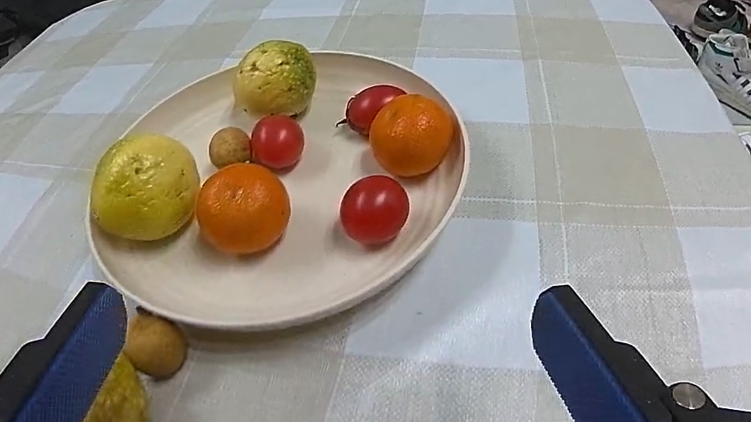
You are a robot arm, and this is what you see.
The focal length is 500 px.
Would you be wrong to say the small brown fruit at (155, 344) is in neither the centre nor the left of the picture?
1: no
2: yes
2
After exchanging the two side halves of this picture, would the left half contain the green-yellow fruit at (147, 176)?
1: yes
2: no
2
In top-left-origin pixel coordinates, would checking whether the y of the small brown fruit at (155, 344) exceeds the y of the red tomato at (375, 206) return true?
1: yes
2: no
1
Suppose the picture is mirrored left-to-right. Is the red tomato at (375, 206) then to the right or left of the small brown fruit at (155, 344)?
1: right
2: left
2
